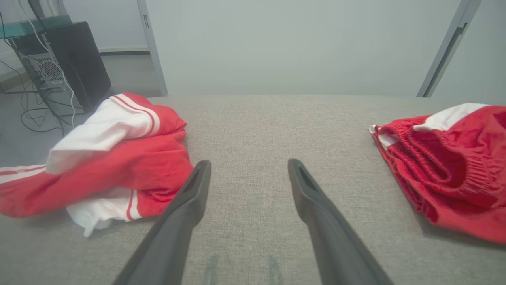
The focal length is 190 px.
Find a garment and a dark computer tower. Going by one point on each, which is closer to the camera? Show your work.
Garment: pixel (115, 171), depth ≈ 15.6 cm
Dark computer tower: pixel (69, 42), depth ≈ 90.0 cm
Comparison: 15.6 < 90.0
Closer: garment
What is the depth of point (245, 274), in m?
0.15
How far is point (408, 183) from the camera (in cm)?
19.1
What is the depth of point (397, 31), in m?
0.56
